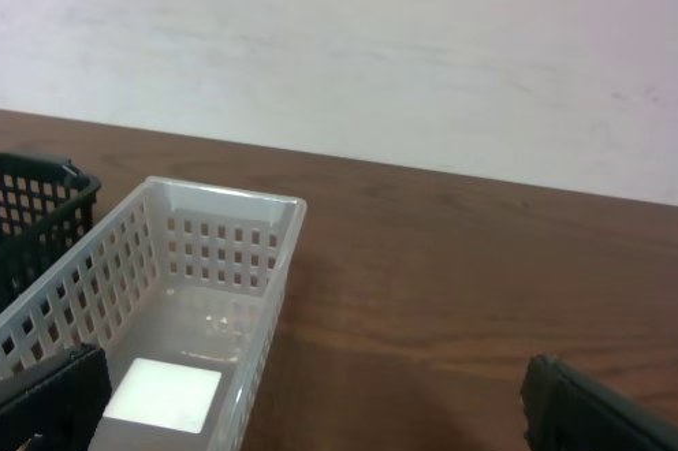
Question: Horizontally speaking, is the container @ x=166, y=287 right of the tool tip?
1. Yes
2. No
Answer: 2

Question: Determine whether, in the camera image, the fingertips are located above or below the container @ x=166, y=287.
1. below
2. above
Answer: 1

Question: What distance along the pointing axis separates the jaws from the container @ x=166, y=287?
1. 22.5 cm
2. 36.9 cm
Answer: 1

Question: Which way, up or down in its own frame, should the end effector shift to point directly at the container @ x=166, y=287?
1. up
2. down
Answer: 2

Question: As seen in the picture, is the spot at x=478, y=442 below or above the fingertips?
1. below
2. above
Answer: 1

